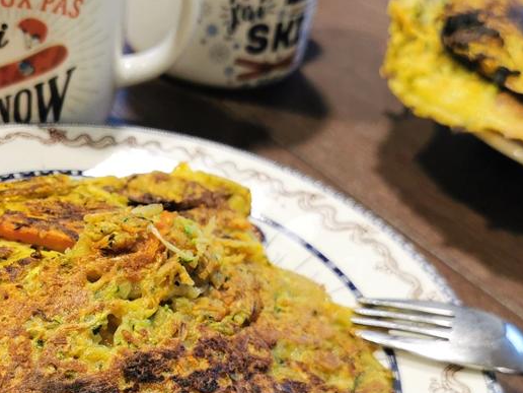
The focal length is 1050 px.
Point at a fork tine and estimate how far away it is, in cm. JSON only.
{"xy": [412, 306], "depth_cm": 32.3}
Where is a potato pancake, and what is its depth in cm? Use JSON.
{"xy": [95, 381], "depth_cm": 27.6}
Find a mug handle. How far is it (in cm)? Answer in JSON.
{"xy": [185, 18], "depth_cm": 38.5}
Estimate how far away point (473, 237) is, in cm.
39.4
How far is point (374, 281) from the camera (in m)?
0.337
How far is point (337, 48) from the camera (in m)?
0.502
